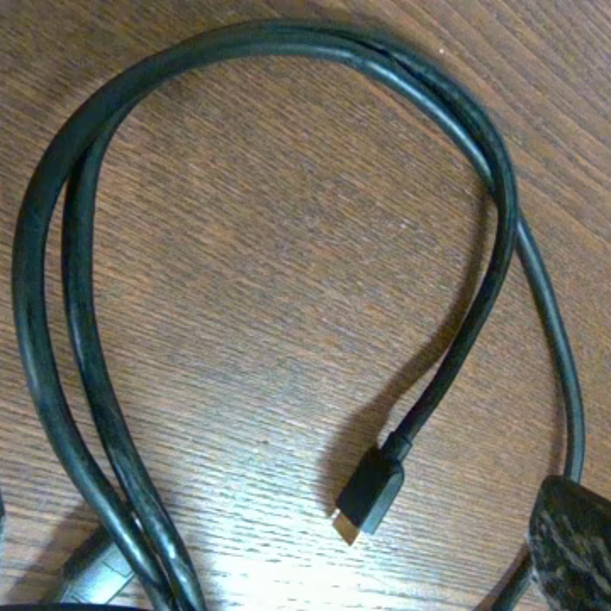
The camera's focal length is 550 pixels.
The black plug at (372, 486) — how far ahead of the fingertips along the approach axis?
54mm.

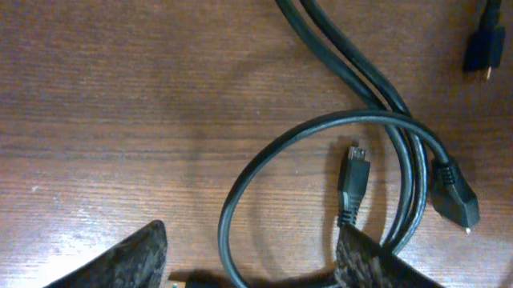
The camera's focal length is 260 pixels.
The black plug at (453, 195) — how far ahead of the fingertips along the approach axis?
34mm.

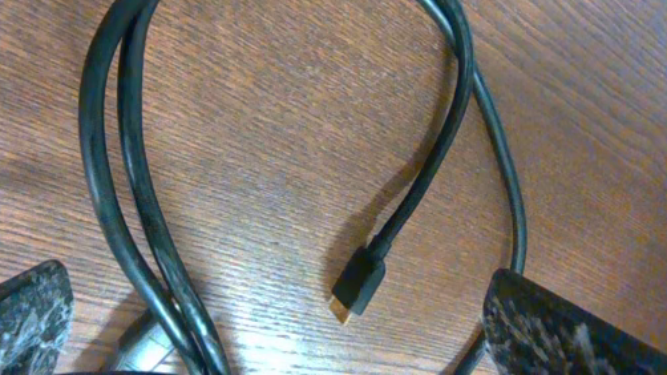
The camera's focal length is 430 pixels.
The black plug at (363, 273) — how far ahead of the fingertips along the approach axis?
55mm.

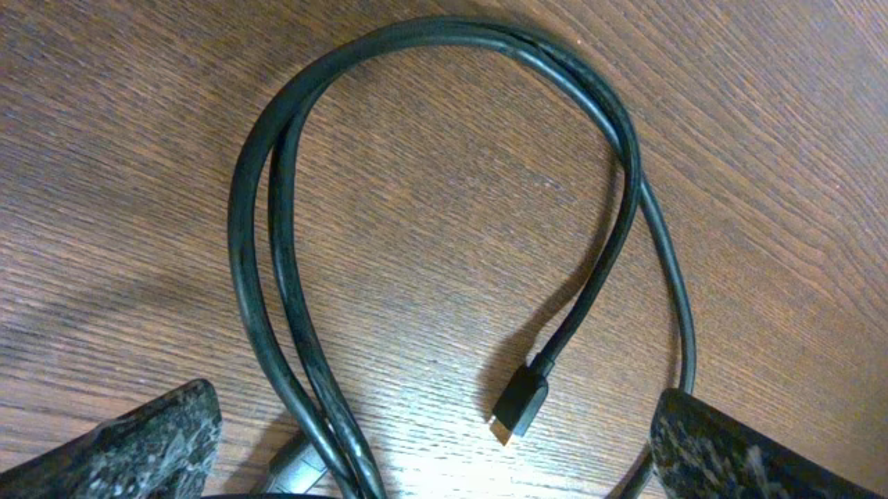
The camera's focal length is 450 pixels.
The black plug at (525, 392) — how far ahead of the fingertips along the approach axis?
54mm.

